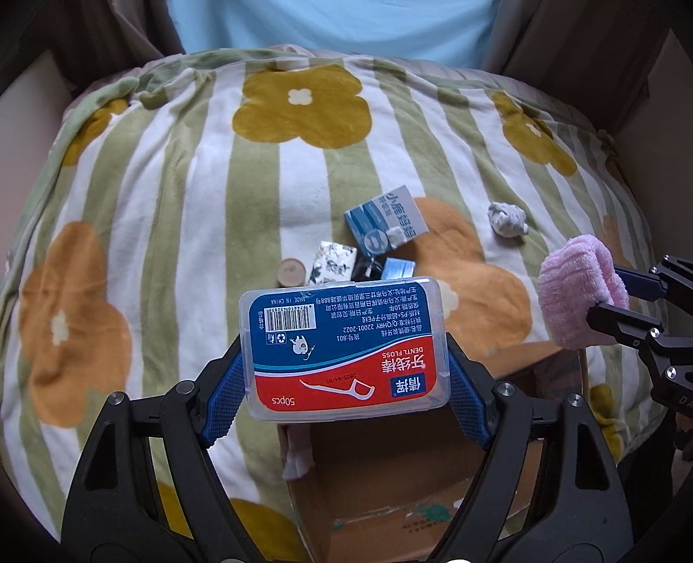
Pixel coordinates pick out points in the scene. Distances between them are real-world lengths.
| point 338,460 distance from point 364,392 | 20.9 centimeters |
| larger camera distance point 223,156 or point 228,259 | point 223,156 |
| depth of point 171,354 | 23.6 centimeters |
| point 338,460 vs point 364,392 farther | point 338,460 |
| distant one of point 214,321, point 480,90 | point 480,90 |
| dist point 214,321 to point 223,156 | 23.4 centimeters |
